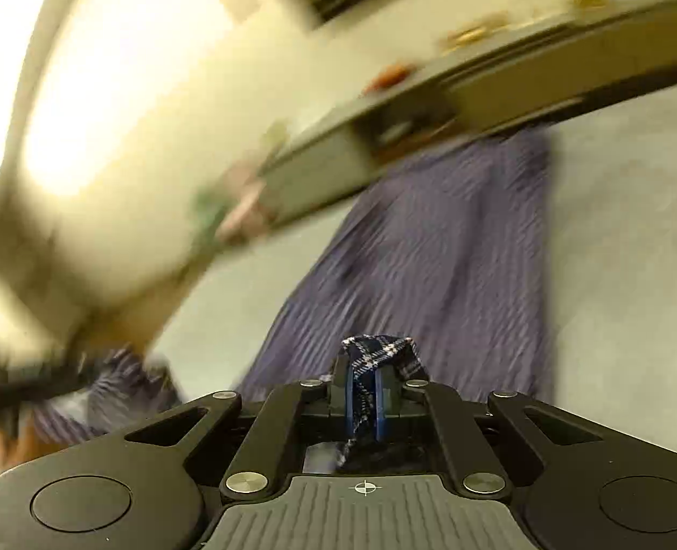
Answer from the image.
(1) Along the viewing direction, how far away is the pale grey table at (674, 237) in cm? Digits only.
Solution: 24
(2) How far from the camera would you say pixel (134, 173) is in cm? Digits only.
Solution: 265
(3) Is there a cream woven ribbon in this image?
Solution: no
